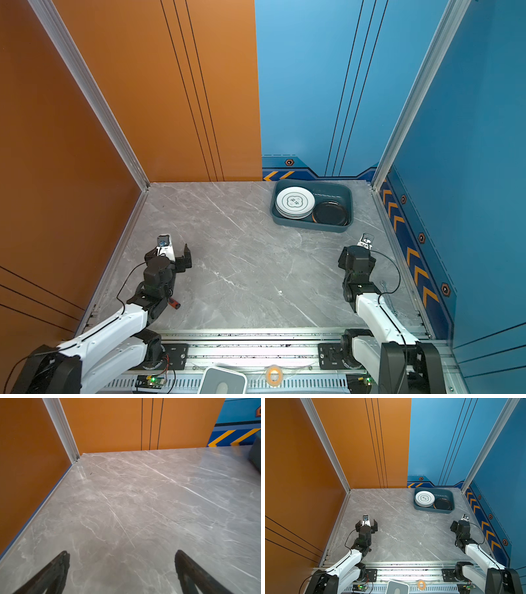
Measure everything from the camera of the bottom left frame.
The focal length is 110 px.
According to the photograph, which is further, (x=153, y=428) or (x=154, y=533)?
(x=153, y=428)

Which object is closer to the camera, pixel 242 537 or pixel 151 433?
pixel 242 537

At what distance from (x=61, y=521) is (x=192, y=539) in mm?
308

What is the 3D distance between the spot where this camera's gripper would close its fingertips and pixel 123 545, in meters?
0.141

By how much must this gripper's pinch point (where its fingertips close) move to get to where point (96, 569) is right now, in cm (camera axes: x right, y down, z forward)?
(-5.5, 7.7, 10.5)

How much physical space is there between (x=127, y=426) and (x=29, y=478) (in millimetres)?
398

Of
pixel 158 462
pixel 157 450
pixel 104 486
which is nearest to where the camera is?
pixel 104 486

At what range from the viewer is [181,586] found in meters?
0.091

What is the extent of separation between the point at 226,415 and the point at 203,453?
136mm

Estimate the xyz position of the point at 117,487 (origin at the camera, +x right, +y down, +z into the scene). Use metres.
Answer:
(-0.044, -0.027, 0.349)

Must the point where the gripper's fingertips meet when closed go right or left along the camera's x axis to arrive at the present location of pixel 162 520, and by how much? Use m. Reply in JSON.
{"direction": "right", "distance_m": 0.082}

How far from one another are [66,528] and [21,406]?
0.355 metres

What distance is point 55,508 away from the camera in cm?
30.5

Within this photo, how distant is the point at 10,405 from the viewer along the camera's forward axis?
0.858 feet

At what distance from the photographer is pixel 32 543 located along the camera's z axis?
9.32 inches

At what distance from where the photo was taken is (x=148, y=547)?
223 mm

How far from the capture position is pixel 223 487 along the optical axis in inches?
12.76

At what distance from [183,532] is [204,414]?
42.8 centimetres

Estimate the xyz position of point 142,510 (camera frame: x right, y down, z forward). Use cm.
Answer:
(2.9, 3.4, 28.5)

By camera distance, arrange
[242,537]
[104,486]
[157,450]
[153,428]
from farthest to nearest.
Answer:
[157,450] > [153,428] > [104,486] > [242,537]

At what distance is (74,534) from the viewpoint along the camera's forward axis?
24.8 centimetres

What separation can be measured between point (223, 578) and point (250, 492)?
0.239 meters

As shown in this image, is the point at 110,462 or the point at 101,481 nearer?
the point at 101,481

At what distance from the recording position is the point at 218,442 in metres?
0.486

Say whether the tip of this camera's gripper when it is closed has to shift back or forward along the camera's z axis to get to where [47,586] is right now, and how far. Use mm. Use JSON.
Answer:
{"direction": "back", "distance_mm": 33}

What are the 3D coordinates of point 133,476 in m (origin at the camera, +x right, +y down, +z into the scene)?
(0.008, -0.062, 0.380)

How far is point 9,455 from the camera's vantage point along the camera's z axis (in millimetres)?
257
